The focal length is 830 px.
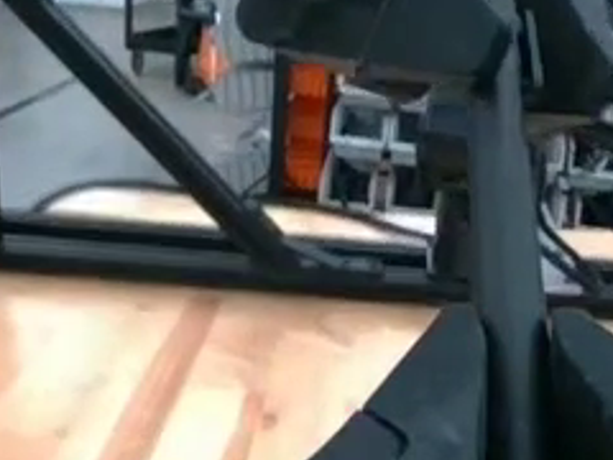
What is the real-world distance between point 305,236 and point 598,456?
1.882 ft

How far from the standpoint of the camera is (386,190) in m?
2.194

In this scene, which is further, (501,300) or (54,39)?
(54,39)

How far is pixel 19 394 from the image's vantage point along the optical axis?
1.578 ft

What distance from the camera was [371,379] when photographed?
1.646 ft

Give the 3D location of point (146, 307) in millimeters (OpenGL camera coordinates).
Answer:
(-104, -52, -578)

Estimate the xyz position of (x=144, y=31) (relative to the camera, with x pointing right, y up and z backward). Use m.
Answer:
(-0.817, 1.026, -4.407)

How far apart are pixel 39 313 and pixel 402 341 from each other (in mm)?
235

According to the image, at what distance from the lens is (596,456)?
0.075 m

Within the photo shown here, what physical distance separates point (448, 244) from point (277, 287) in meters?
0.128

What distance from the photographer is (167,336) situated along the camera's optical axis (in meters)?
0.546

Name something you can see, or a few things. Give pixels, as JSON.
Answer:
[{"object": "pen", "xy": [491, 338]}]

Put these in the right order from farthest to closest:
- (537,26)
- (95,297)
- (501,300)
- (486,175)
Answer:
(95,297), (537,26), (486,175), (501,300)

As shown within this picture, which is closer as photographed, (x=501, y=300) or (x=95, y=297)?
(x=501, y=300)

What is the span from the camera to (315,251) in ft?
1.987

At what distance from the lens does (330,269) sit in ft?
1.958

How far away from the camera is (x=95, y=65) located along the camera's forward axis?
56.1cm

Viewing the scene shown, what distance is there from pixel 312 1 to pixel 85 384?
1.182 ft
